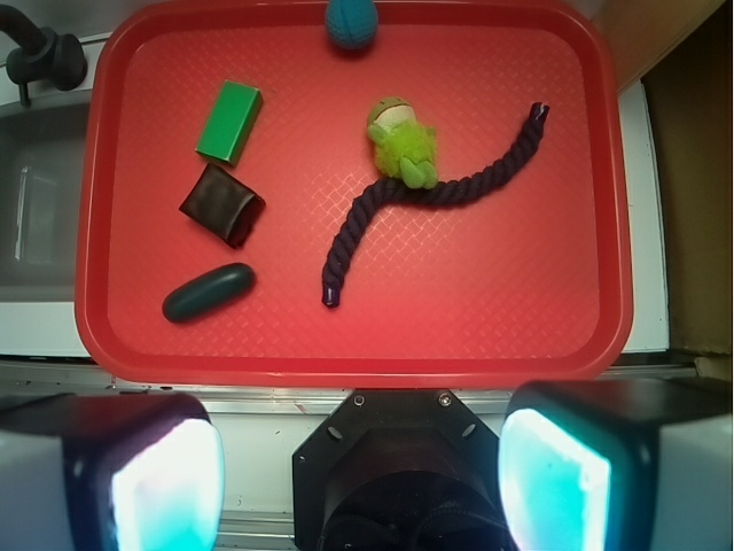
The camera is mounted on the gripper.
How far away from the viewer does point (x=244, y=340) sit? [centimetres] approximately 28.7 centimetres
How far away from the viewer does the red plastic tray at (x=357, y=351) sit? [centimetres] approximately 28.4 centimetres
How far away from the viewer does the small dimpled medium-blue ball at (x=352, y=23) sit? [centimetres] approximately 27.5 centimetres
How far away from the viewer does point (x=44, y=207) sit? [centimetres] approximately 31.2 centimetres
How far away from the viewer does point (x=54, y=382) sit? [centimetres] approximately 30.2 centimetres
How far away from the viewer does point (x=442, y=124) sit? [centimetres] approximately 29.7 centimetres
